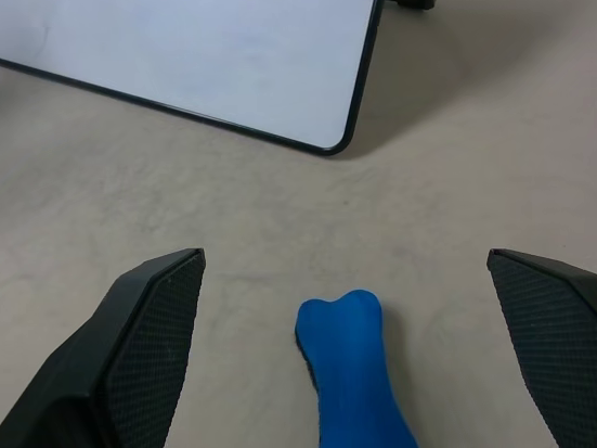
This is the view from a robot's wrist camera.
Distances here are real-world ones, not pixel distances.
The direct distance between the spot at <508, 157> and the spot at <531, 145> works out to 1.6 centimeters.
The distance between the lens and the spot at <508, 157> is 22.2 centimeters.
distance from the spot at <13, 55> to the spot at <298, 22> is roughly 18.5 centimeters
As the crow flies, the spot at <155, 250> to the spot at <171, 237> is 1.0 centimeters.
